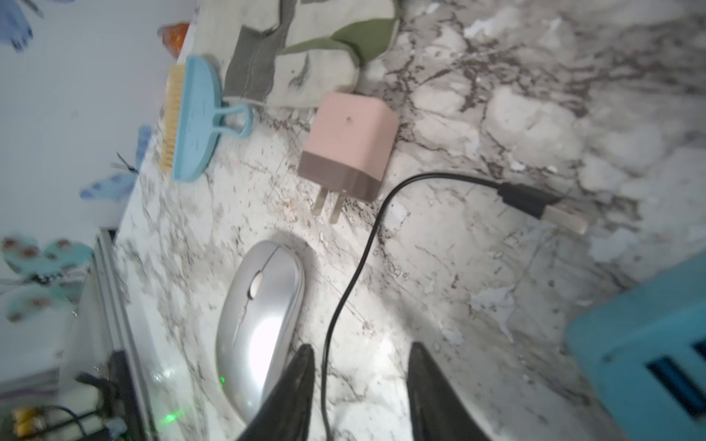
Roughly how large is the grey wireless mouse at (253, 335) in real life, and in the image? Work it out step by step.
Actual span ~ 10.5 cm
Opposite edges: (233, 406), (279, 245)
Span in the image = sqrt((279 - 233)**2 + (406 - 245)**2) = 167 px
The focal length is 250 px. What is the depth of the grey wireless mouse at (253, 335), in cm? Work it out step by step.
Depth = focal length * actual span / span in the image = 250 * 10.5 / 167 = 15.7 cm
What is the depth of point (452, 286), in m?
0.11
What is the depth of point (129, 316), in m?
0.31
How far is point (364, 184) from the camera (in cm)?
12.1
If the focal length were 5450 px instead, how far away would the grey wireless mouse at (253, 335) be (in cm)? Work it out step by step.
Depth = focal length * actual span / span in the image = 5450 * 10.5 / 167 = 342.7 cm
